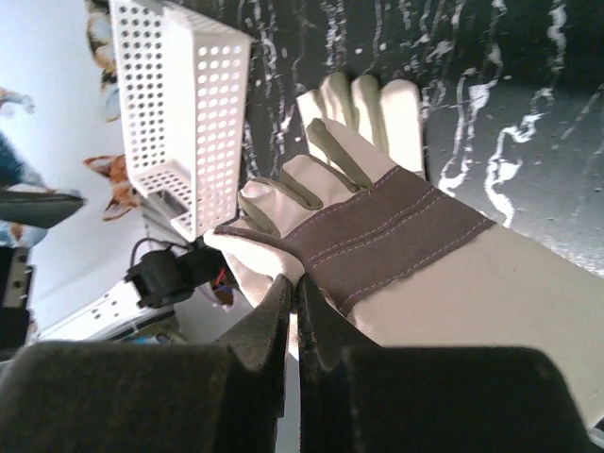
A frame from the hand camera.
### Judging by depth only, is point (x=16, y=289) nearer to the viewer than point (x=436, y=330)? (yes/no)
no

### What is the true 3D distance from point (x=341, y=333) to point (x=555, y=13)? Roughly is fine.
272 mm

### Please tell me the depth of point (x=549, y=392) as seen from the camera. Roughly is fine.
The camera is 31 mm from point (x=549, y=392).

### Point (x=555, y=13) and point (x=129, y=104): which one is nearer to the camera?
Pretty sure it's point (x=555, y=13).

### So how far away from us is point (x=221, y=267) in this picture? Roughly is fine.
Roughly 653 mm from the viewpoint.

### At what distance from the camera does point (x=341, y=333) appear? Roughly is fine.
84 mm, roughly.

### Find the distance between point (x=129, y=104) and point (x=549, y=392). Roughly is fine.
That's roughly 648 mm.

